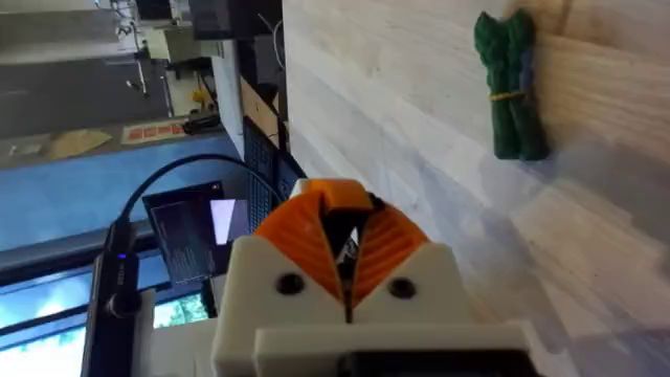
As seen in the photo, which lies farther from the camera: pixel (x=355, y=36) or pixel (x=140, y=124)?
Pixel (x=140, y=124) is further.
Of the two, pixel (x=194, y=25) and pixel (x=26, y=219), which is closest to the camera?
pixel (x=194, y=25)
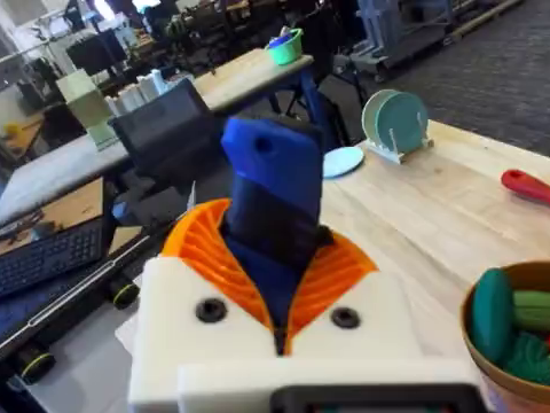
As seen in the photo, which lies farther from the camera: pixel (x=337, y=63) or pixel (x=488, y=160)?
Pixel (x=337, y=63) is further.
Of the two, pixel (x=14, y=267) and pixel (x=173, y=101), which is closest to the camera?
pixel (x=14, y=267)
